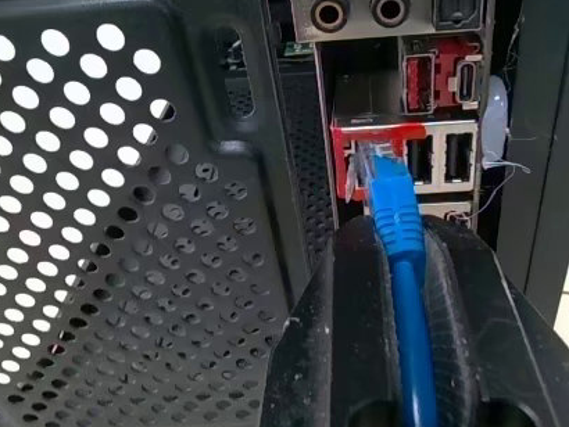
Input: Please report the distance between the lens and the surface at (201,172).
Output: 11.5 cm
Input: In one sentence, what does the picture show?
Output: A black gripper is holding a blue cable's plug up to a red-framed port on the back of a computer.
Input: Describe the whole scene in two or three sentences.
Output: A black gripper holds a blue network cable with its clear plug at a port outlined in red on the back of a computer. Other connectors, including round ones and red ones, are on the same metal panel. A black panel full of round holes fills the left side of the view.
Input: Estimate how far from the lens the port at pixel (355,149) is.
Output: 11.5 cm
Input: Report the point-to-point distance between the surface at (188,121) and the port at pixel (355,149).
Output: 3.5 cm
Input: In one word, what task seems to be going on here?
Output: Plugging
